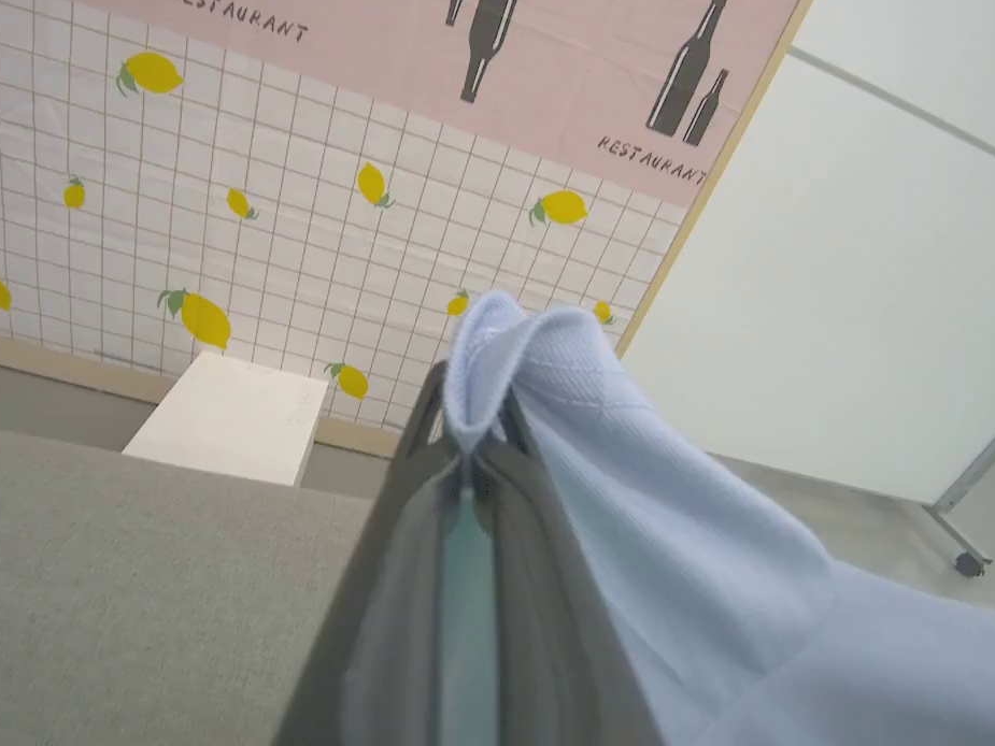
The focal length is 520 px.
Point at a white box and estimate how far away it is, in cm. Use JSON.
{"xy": [227, 418], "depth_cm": 77.9}
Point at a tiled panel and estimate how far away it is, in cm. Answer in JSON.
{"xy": [82, 186], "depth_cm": 74.6}
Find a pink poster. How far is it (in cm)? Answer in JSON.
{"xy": [535, 46], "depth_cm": 67.3}
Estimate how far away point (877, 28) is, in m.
0.80
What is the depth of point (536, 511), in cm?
7.3
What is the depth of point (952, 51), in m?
0.82
